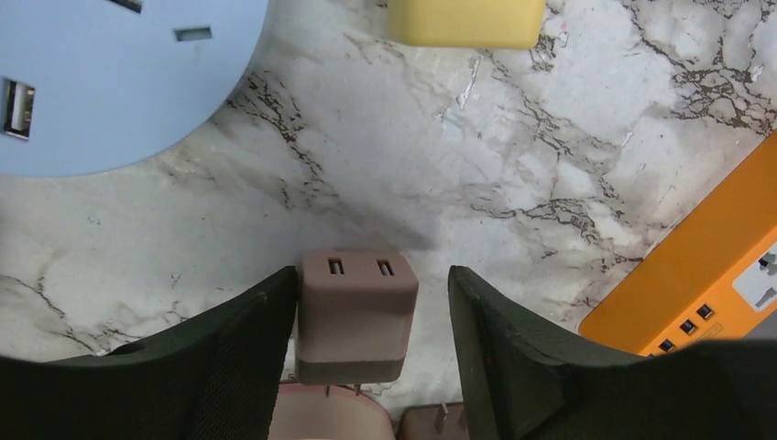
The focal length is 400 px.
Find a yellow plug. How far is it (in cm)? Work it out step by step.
Position in the image: (449, 23)
Endpoints: (388, 24), (541, 24)
Apparent size = 541 - 388 = 153 px
Physical size: about 4.1 cm
Distance from the camera = focal length * physical size / apparent size = 400 * 4.1 / 153 = 10.7 cm
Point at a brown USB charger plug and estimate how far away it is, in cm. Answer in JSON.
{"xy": [360, 283], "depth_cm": 12.6}
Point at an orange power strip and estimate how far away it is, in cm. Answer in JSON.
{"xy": [697, 293], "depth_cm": 16.7}
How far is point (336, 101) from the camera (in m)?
0.128
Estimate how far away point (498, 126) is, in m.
0.145
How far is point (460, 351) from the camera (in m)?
0.119
